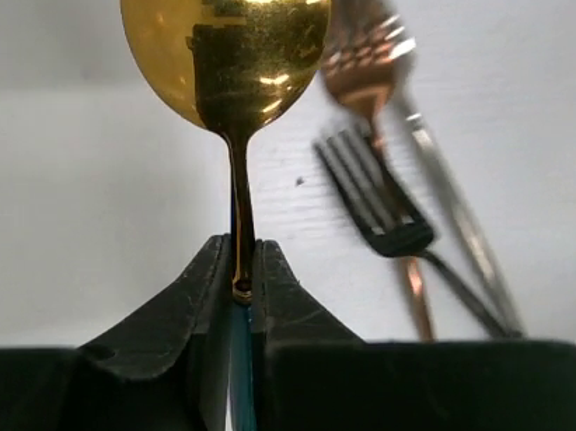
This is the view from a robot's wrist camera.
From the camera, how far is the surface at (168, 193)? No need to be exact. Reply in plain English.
It's roughly 0.21 meters from the lens.

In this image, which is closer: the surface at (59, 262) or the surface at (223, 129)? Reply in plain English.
The surface at (223, 129) is nearer.

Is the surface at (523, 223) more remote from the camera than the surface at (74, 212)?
yes

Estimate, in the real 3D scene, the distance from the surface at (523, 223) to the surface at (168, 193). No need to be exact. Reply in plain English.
They're about 0.16 meters apart.

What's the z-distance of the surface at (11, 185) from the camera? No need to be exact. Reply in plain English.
The surface at (11, 185) sits about 0.19 meters away.

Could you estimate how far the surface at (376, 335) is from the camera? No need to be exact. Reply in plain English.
I'd say 0.26 meters.

